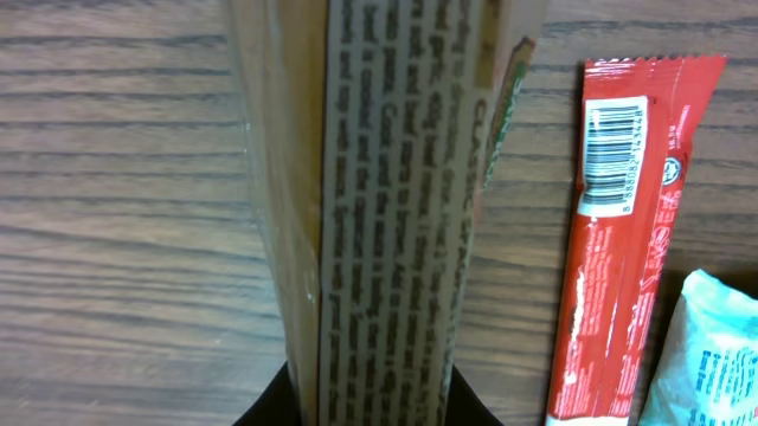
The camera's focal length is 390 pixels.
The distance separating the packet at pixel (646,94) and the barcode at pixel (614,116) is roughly 1.0 cm.
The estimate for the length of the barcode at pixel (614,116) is 3.4 cm.
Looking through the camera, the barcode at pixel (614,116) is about 10.4 cm away.
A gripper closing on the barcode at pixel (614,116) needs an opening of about 1.6 cm.
